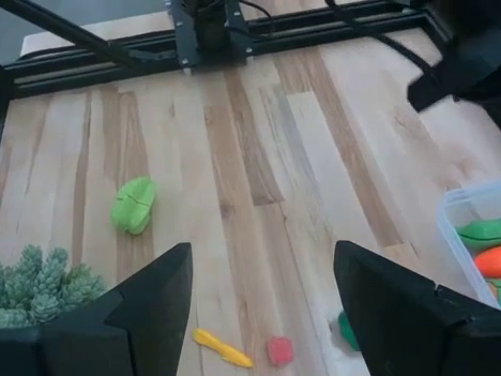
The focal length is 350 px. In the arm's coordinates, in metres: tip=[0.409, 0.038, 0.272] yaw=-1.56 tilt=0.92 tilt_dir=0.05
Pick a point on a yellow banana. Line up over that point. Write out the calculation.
Yellow banana: at (233, 357)
Where the gripper would land: (259, 362)
Error right in the image ≈ -0.026 m
Error up in the image ≈ 0.004 m
Image right, in the arm's axes = (cos(yaw), sin(yaw)) = (cos(-1.56), sin(-1.56)) = (0.011, -1.000)
Image up, in the arm's axes = (-sin(yaw), cos(yaw)) = (1.000, 0.011)
Move = error right · image right + error up · image up = -0.026 · (0.011, -1.000) + 0.004 · (1.000, 0.011) = (0.004, 0.026) m
Goal = tip + move = (0.409, 0.038) + (0.004, 0.026) = (0.413, 0.064) m
Length of the move = √(0.004² + 0.026²) = 0.026 m
Already lined up (within 0.02 m)? 0.026 ≥ 0.02, so no
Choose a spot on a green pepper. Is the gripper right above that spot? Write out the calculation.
Green pepper: at (485, 234)
Where the gripper would land: (259, 362)
Error right in the image ≈ 0.250 m
Error up in the image ≈ 0.120 m
Image right, in the arm's axes = (cos(yaw), sin(yaw)) = (cos(-1.56), sin(-1.56)) = (0.011, -1.000)
Image up, in the arm's axes = (-sin(yaw), cos(yaw)) = (1.000, 0.011)
Move = error right · image right + error up · image up = 0.250 · (0.011, -1.000) + 0.120 · (1.000, 0.011) = (0.123, -0.249) m
Goal = tip + move = (0.409, 0.038) + (0.123, -0.249) = (0.532, -0.211) m
Length of the move = √(0.123² + (-0.249)²) = 0.278 m
Lined up (within 0.02 m)? 0.278 ≥ 0.02, so no
